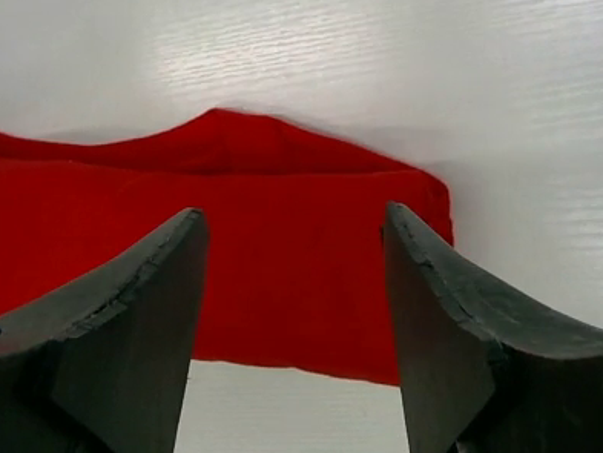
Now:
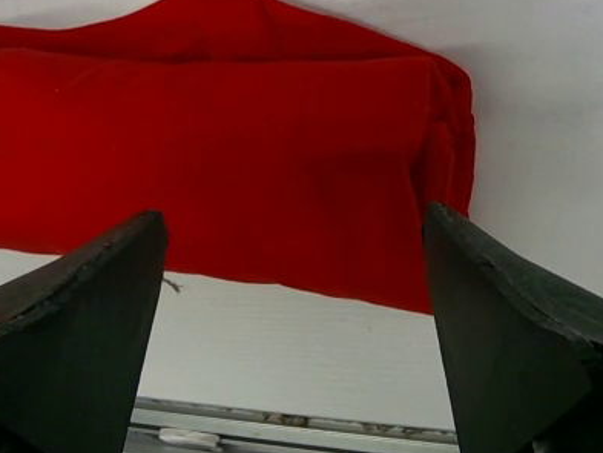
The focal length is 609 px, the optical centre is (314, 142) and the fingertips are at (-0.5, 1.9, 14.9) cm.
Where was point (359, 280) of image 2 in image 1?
[366, 359]
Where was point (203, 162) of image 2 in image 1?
[235, 258]
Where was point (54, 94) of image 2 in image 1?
[96, 201]
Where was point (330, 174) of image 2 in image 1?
[343, 267]
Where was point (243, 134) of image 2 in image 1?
[271, 234]
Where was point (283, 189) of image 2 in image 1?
[303, 281]
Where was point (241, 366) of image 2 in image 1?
out of view
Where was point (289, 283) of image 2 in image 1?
[302, 366]
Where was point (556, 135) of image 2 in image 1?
[518, 235]
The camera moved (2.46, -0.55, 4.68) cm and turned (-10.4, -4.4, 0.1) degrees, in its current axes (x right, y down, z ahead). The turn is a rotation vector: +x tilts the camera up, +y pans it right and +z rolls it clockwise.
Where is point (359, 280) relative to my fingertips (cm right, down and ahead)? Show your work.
Same point in image 1: (366, 359)
Lens distortion: small
With the camera's turn undone = (366, 359) rotated by (10.4, 4.4, -0.1) degrees = (410, 242)
Disparity in x = 410 - 359 = 51 px
Pixels from centre = 410 - 314 = 96 px
Depth = (focal length · move right - pixels from centre · move ahead) / disparity = (609 · 2.46 - 96 · 4.68) / 51 = (1498.14 - 449.28) / 51 = 1048.86 / 51 = 20.6 cm
Right of the camera = (x - centre x) · depth / focal length = (359 - 314) · 20.6 / 609 = 1.5 cm
Down from the camera = (y - centre y) · depth / focal length = (280 - 142) · 20.6 / 609 = 4.7 cm
From the fingertips = (right, down, depth) - fingertips = (1.5, 4.7, 20.6) - (-0.5, 1.9, 14.9) = (2.0, 2.8, 5.7) cm
If I closed now, would that point be between the fingertips? no
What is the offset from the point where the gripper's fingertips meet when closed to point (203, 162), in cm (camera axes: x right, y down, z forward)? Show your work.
Same point in image 1: (235, 258)
Lens distortion: small
With the camera's turn undone = (235, 258) rotated by (10.4, 4.4, -0.1) degrees = (283, 146)
Disparity in x = 283 - 203 = 80 px
Pixels from centre = 283 - 314 = -31 px
Depth = (focal length · move right - pixels from centre · move ahead) / disparity = (609 · 2.46 - (-31) · 4.68) / 80 = (1498.14 - (-145.08)) / 80 = 1643.22 / 80 = 20.5 cm
Right of the camera = (x - centre x) · depth / focal length = (203 - 314) · 20.5 / 609 = -3.7 cm
Down from the camera = (y - centre y) · depth / focal length = (162 - 142) · 20.5 / 609 = 0.7 cm
From the fingertips = (right, down, depth) - fingertips = (-3.7, 0.7, 20.5) - (-0.5, 1.9, 14.9) = (-3.2, -1.2, 5.6) cm
If I closed now, would that point be between the fingertips? no
